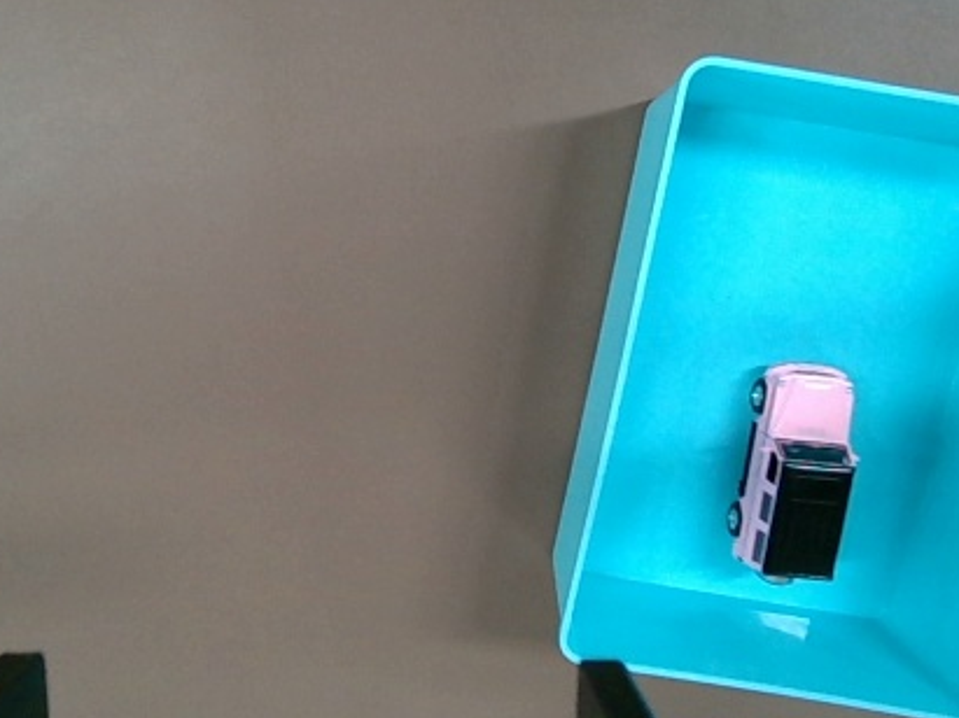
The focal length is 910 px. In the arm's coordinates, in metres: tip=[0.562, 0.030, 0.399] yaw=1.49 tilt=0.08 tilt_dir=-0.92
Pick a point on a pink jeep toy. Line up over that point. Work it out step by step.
Pink jeep toy: pixel (787, 516)
Going straight down, the gripper lands at: (394, 339)
Offset right in the image ~ 0.225 m
Offset up in the image ~ -0.096 m
Image right, in the arm's axes = (cos(yaw), sin(yaw)) = (cos(1.49), sin(1.49)) = (0.081, 0.997)
Image up, in the arm's axes = (-sin(yaw), cos(yaw)) = (-0.997, 0.081)
Move = offset right * image right + offset up * image up = 0.225 * (0.081, 0.997) + (-0.096) * (-0.997, 0.081) = (0.114, 0.217) m
New position = tip + move = (0.562, 0.030) + (0.114, 0.217) = (0.676, 0.247) m
Length of the move = sqrt(0.114**2 + 0.217**2) = 0.245 m
Lined up before the move (within 0.02 m)? 0.245 >= 0.02, so no
